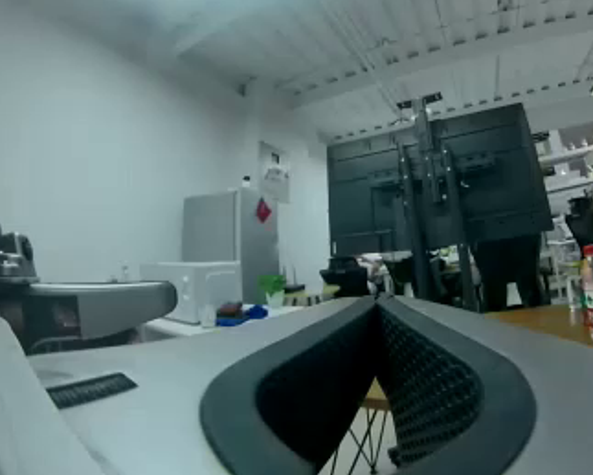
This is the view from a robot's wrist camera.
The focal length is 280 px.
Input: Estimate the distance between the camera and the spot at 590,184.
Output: 2.91 metres or so.
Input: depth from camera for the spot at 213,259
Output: About 2.32 metres.
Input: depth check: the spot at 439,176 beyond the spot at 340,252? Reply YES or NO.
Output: NO
